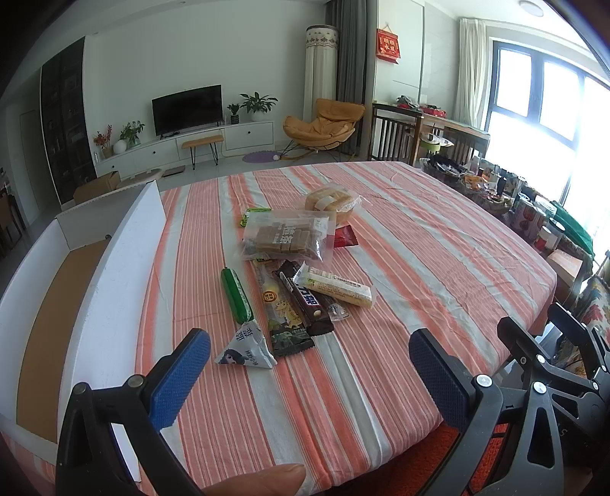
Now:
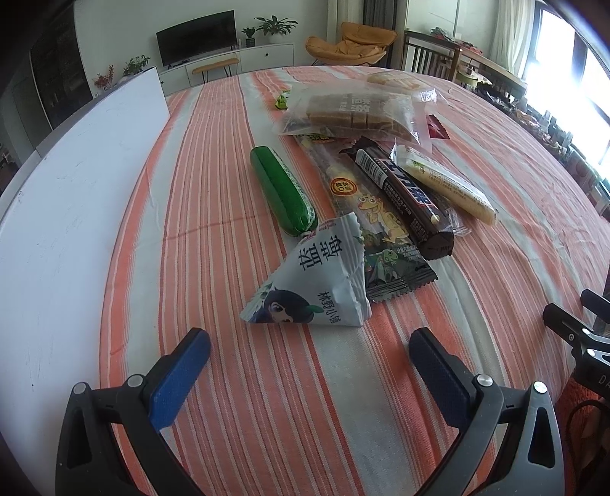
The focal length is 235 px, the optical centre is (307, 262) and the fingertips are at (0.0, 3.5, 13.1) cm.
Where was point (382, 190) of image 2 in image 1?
[292, 296]
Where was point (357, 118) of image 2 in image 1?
[284, 248]
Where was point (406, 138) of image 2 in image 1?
[313, 258]
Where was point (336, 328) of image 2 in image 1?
[258, 368]
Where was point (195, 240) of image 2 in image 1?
[191, 324]
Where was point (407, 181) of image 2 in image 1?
[304, 291]
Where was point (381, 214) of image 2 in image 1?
[286, 312]
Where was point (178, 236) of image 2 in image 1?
[182, 320]
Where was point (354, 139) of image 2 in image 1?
[282, 261]
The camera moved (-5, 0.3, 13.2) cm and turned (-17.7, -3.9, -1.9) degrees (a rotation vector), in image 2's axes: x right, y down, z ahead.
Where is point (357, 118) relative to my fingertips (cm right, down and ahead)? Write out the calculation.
Match in image 1: (284, 248)
Lens distortion: too large to triangulate
Depth ≈ 16.5 cm
Right of the camera ≈ 4.1 cm
Down from the camera ≈ -11.9 cm
From the fingertips = (right, down, depth) - fingertips = (4.1, -11.9, 16.5) - (0.0, 3.5, 13.1) = (4.1, -15.4, 3.4) cm
Between the fingers? no
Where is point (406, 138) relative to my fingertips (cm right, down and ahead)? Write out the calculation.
Match in image 1: (313, 258)
Lens distortion: too large to triangulate
Depth ≈ 16.2 cm
Right of the camera ≈ 8.1 cm
Down from the camera ≈ -10.2 cm
From the fingertips = (right, down, depth) - fingertips = (8.1, -10.2, 16.2) - (0.0, 3.5, 13.1) = (8.1, -13.7, 3.1) cm
Between the fingers? no
